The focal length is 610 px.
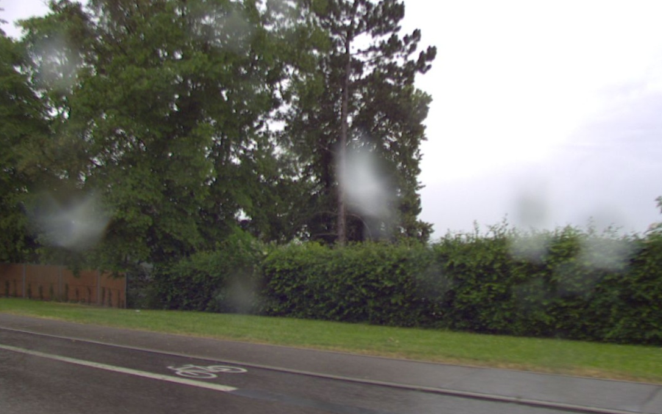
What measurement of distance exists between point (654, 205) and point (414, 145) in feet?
81.3

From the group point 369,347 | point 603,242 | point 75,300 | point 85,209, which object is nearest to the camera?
point 369,347

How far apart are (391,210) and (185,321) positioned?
715 inches

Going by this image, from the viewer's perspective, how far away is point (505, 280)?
14181 millimetres

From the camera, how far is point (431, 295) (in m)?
15.4

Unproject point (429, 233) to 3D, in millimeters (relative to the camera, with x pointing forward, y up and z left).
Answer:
(36284, -1572, -5819)

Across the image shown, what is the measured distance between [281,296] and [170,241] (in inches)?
219

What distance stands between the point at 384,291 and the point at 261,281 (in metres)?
4.57

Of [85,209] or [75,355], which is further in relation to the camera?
[85,209]

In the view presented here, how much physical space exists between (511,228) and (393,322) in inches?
154

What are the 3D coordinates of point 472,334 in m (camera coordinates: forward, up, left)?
(14.78, -3.02, -3.44)

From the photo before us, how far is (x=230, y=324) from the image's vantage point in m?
17.8

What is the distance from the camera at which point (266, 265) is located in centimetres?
1907

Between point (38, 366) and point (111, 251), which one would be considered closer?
point (38, 366)

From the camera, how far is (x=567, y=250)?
13.6m

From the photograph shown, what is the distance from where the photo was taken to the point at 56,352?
12401 millimetres

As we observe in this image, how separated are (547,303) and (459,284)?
2.04m

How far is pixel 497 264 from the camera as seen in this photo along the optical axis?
14.4m

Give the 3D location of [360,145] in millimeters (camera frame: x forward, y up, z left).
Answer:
(35870, 3447, -1704)

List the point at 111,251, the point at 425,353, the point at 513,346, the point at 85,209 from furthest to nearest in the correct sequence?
1. the point at 111,251
2. the point at 85,209
3. the point at 513,346
4. the point at 425,353

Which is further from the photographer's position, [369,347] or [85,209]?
[85,209]

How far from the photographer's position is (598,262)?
42.6 ft

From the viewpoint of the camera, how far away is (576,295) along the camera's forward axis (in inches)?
520
